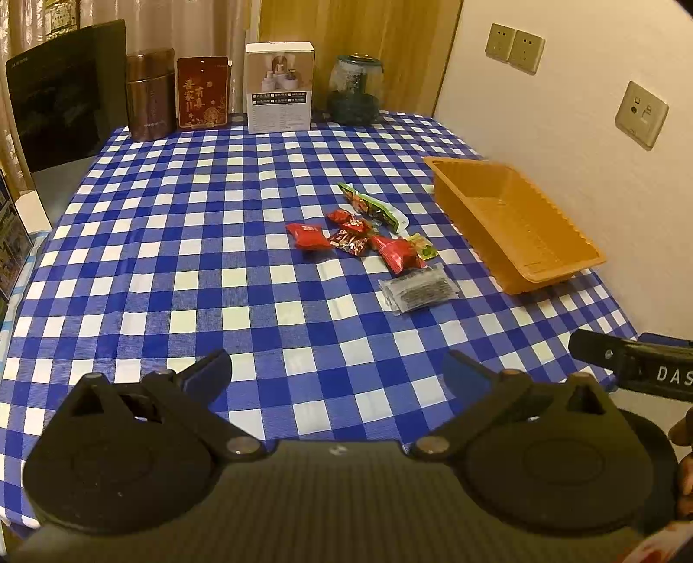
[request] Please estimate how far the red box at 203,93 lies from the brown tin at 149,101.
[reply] Straight line: 11.4 centimeters.
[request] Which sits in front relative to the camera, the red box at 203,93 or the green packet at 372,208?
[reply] The green packet, I think.
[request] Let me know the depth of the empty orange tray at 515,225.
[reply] It's about 49.3 centimeters away.
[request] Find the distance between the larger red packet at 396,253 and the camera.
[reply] 35.5 centimeters or so.
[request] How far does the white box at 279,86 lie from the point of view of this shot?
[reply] I'd estimate 54.9 centimeters.
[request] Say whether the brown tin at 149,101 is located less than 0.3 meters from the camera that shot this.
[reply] no
